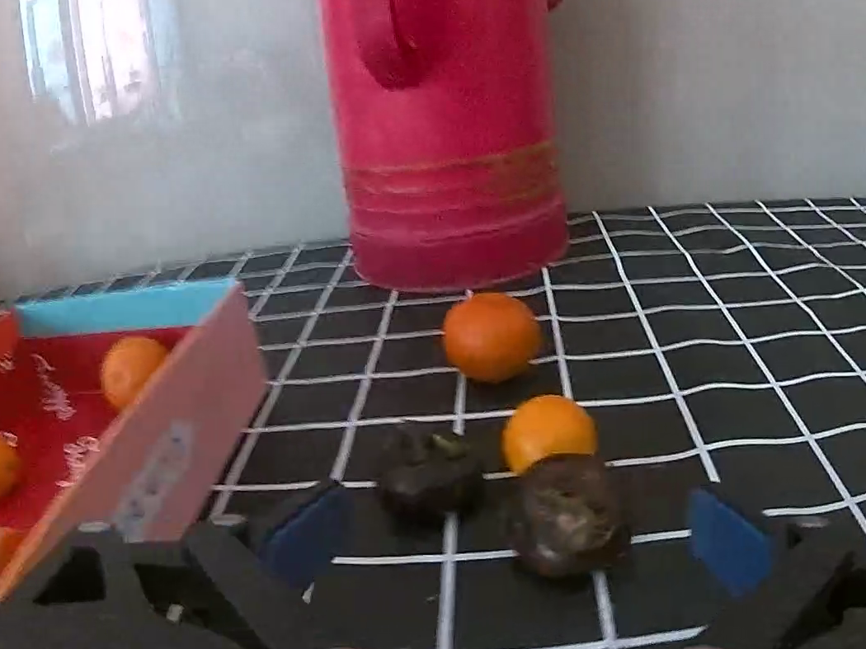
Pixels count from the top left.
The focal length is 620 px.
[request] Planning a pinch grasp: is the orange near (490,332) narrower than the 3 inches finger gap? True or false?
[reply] True
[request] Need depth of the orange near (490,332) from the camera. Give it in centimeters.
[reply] Depth: 26.0 centimeters.
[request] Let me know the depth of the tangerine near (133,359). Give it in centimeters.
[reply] Around 24.8 centimeters.
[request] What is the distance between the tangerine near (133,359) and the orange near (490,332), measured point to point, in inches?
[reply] They're about 6.7 inches apart.
